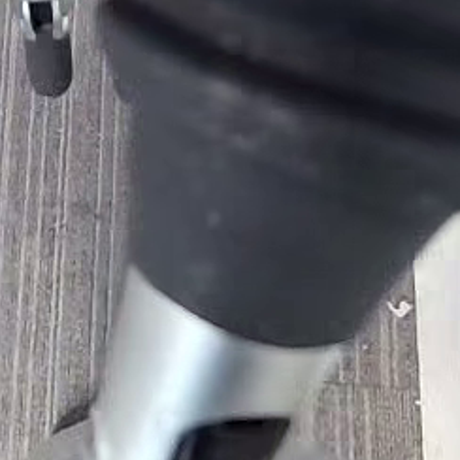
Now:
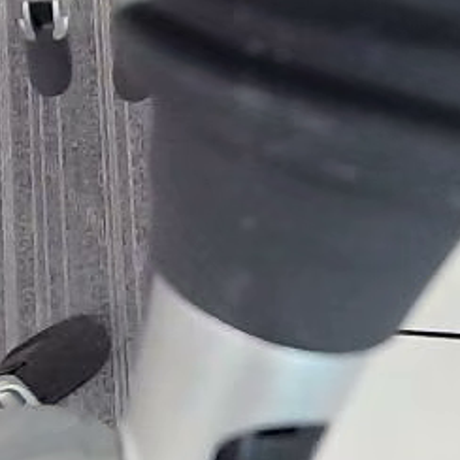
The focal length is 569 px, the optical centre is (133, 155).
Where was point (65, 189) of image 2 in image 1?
hidden
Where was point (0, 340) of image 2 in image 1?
hidden
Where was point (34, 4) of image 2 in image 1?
on the gripper
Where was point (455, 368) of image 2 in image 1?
out of view
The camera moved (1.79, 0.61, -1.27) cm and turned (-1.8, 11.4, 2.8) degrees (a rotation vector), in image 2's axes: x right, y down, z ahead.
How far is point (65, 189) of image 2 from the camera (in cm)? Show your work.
Match in image 1: hidden, so can't triangulate
Depth by eye ≈ 55.4 cm
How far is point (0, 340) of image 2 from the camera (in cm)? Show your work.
Match in image 1: hidden, so can't triangulate
Depth by eye ≈ 52.1 cm
